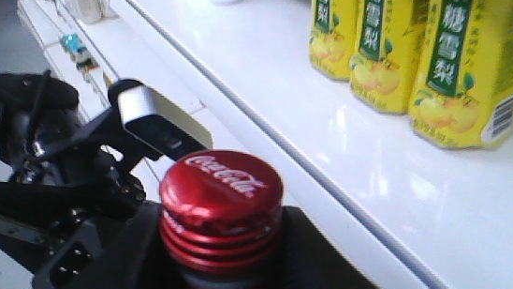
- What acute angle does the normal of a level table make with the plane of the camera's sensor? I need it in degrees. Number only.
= 41
